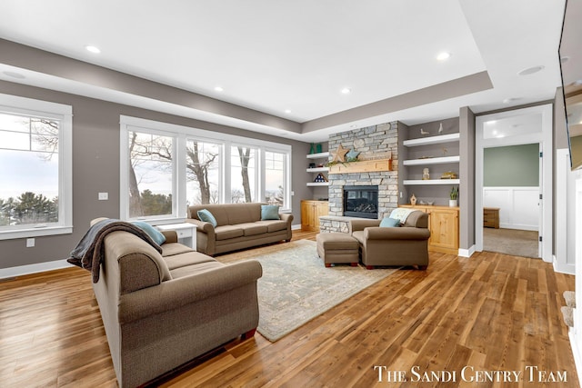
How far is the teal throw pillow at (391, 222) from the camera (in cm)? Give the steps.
Edge pixels: (380, 222), (400, 223)
Real size ≈ 32.1 cm
Size in pixels = √((400 - 380)² + (223 - 222)²) = 20 px
Focal length ≈ 250 px
Depth = focal length · real size / size in pixels = 250 · 32.1 / 20 = 401.2 cm
